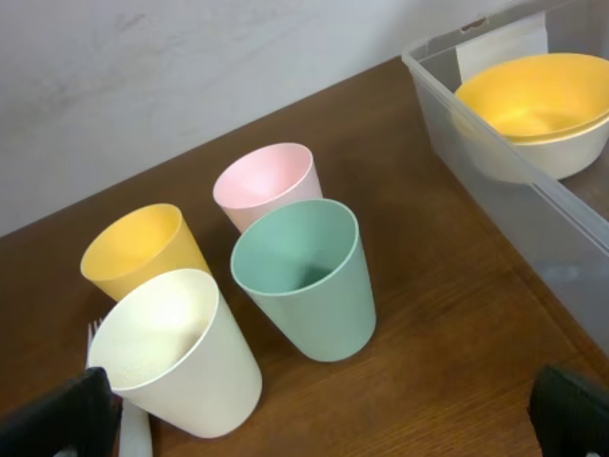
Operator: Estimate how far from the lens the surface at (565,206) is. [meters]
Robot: 0.191
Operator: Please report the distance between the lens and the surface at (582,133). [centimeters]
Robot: 27.5
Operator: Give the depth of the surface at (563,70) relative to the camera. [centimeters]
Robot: 34.2
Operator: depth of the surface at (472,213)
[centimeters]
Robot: 33.2
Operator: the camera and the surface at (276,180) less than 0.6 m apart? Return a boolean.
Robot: true
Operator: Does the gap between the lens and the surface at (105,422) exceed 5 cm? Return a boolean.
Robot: true
